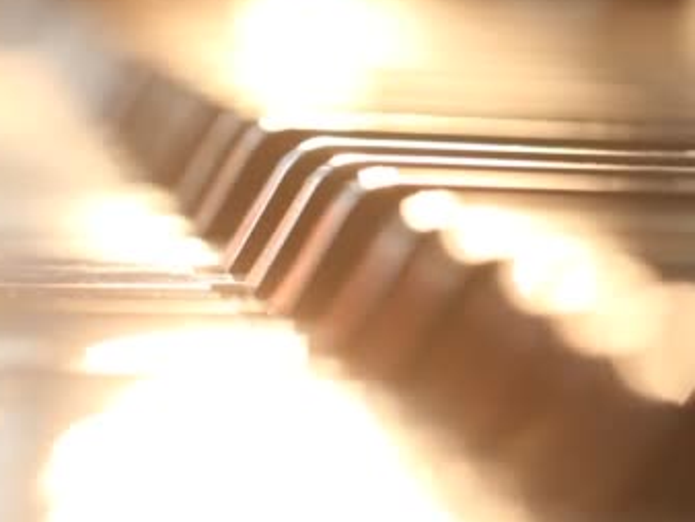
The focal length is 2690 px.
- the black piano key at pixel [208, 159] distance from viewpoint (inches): 13.7
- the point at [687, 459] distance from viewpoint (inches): 9.6
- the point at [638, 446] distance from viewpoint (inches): 9.7
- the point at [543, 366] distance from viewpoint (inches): 10.2
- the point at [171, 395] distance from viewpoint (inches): 10.3
